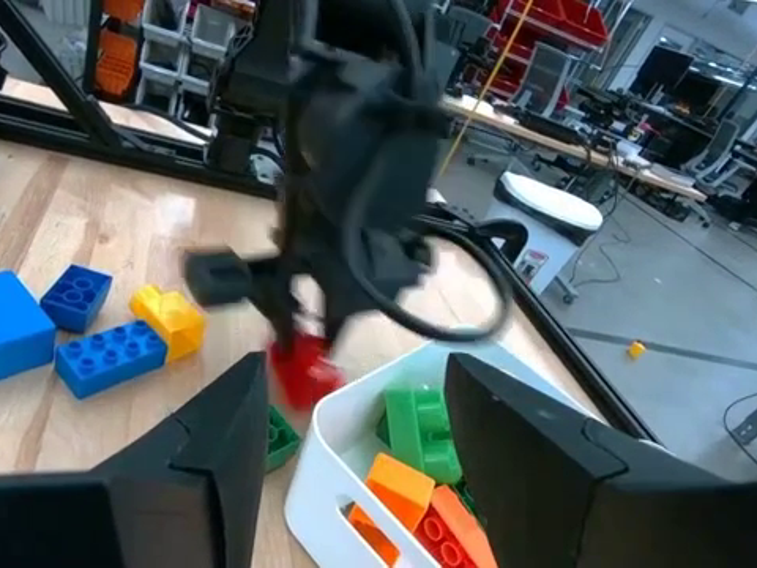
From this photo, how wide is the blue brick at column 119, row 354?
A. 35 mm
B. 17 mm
A

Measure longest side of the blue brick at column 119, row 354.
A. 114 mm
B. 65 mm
B

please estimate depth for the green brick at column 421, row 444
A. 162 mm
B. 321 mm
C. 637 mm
B

